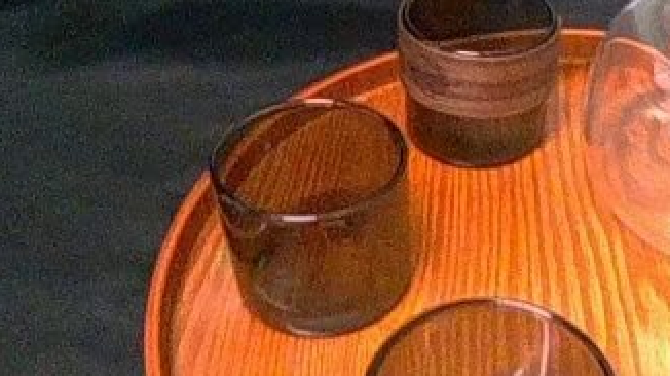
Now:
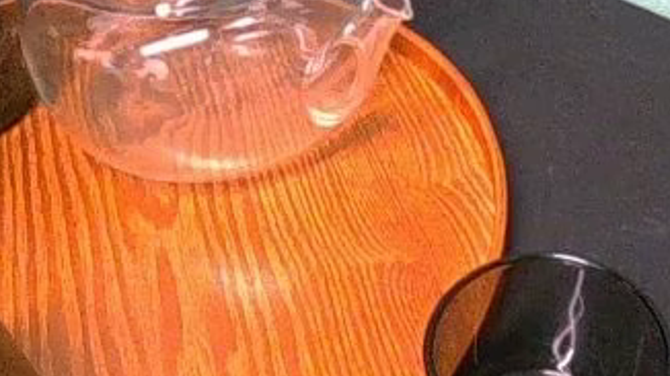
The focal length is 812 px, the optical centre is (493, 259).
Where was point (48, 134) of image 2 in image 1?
[558, 175]
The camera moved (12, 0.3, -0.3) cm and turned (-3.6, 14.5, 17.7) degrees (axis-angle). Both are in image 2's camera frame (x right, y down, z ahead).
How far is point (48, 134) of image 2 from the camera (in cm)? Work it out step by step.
Match in image 1: (558, 175)
Lens distortion: small
Corrected for the turn = (558, 175) rotated by (3.6, -14.5, -17.7) degrees = (316, 138)
Parallax in x = 316 - 48 = 268 px
Pixels from centre = 316 - 493 = -177 px
Depth = (focal length * move right - pixels from centre * move ahead) / parallax = (812 * 12 - (-177) * (-0.3)) / 268 = (9744 - 53.1) / 268 = 9690.9 / 268 = 36.2 cm
